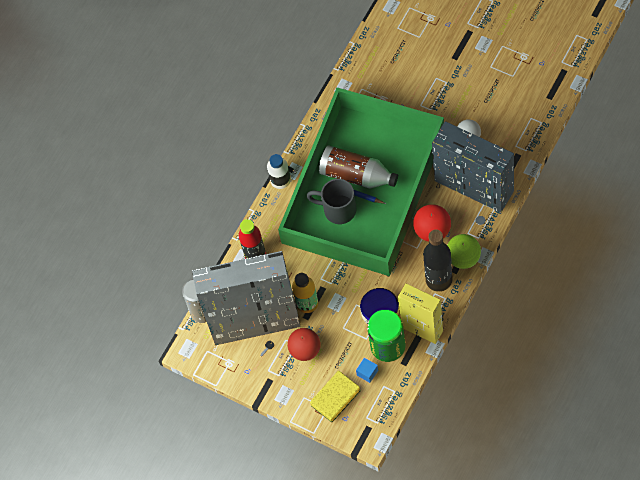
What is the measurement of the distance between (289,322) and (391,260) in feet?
0.871

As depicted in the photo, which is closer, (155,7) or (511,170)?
(511,170)

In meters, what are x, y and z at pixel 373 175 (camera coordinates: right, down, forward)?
(0.121, -0.145, 4.357)

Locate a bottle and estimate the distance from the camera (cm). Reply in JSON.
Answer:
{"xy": [278, 171], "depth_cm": 436.6}

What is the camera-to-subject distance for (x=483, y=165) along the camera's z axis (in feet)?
13.782

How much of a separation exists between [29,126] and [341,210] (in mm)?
1568

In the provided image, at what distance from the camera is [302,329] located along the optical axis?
13.846ft

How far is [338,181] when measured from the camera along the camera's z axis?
4341 mm

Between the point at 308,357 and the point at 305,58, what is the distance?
5.223 feet

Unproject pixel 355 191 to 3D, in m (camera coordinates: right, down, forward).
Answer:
(0.081, -0.110, 4.398)

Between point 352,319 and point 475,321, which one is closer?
point 352,319

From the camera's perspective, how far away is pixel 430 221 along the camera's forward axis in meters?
4.283

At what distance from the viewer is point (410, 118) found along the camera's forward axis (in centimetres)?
443.5

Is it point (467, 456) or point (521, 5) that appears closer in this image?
point (521, 5)

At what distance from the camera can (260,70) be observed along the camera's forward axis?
5594mm

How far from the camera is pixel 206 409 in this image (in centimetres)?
517.2

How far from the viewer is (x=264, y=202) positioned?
14.513ft

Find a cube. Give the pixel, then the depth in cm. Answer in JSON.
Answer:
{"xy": [367, 370], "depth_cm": 419.4}

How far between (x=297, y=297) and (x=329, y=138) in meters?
0.442
